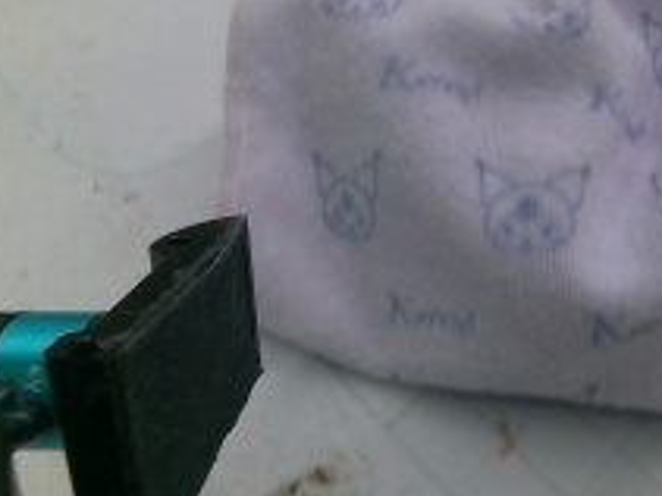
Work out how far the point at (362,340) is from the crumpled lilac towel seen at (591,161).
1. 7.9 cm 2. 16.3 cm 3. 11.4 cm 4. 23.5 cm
1
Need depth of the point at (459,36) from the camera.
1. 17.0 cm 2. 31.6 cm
1
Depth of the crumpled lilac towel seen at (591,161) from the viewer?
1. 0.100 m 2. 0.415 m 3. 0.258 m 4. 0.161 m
4
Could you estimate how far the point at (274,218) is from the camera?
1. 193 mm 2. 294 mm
1
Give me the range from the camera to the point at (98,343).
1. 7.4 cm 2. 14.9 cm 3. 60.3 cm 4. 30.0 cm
1
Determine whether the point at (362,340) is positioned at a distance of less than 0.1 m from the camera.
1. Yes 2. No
2
